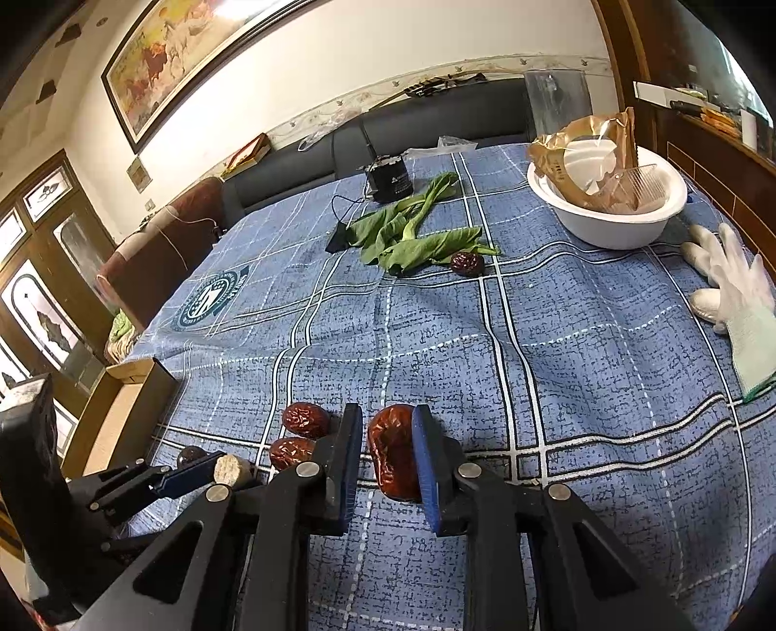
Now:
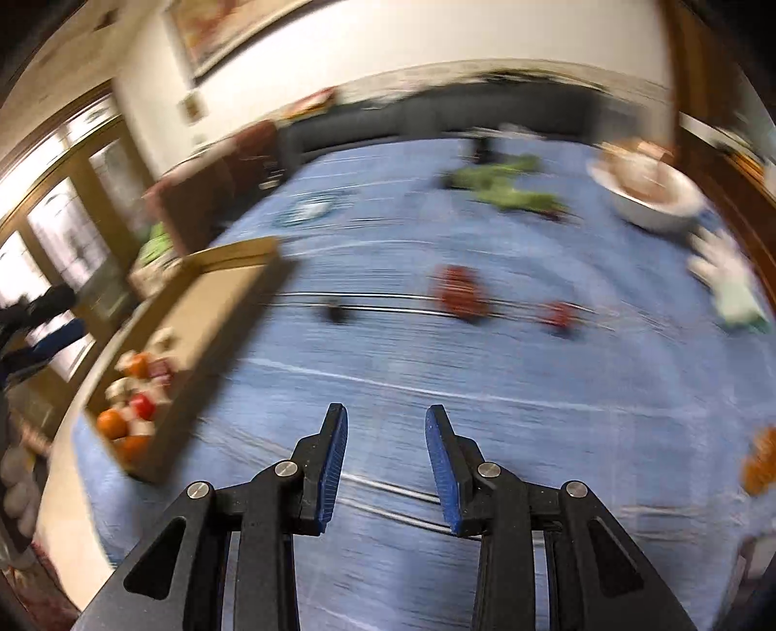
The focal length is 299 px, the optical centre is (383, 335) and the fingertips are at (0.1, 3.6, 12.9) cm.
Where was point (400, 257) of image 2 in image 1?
[257, 379]
